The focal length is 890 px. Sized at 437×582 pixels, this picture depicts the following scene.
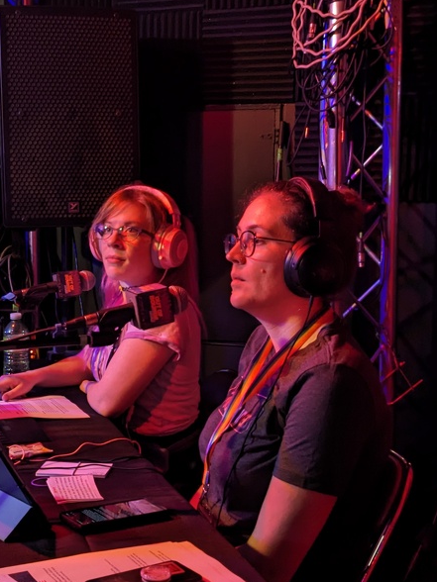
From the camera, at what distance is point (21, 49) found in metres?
3.87

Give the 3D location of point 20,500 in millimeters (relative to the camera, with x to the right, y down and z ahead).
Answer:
(-360, 380, 1605)

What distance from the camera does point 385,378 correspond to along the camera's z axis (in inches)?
141

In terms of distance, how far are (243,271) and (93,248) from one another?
112 centimetres

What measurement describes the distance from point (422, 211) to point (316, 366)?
230 centimetres

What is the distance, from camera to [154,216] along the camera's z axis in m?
2.83

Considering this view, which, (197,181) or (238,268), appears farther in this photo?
(197,181)

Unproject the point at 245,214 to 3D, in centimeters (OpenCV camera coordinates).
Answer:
(6, -18, 208)

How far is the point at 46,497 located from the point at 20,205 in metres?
2.30

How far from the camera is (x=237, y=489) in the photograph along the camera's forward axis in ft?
6.23

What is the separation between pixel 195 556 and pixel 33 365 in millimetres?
2288

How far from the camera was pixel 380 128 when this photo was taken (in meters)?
3.80

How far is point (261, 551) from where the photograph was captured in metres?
1.68

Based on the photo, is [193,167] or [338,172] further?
[193,167]

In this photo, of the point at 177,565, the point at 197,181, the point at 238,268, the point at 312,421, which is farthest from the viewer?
the point at 197,181

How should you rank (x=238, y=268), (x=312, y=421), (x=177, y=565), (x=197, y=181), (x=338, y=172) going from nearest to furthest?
(x=177, y=565)
(x=312, y=421)
(x=238, y=268)
(x=338, y=172)
(x=197, y=181)

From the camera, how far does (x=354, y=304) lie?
3618 mm

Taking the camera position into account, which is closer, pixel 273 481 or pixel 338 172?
pixel 273 481

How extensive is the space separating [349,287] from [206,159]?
242 centimetres

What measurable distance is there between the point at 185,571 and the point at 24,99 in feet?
9.53

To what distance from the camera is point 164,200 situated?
2.90 meters

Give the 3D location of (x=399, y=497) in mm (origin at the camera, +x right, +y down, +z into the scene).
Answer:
(351, 402, 1781)

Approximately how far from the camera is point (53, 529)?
5.38 ft
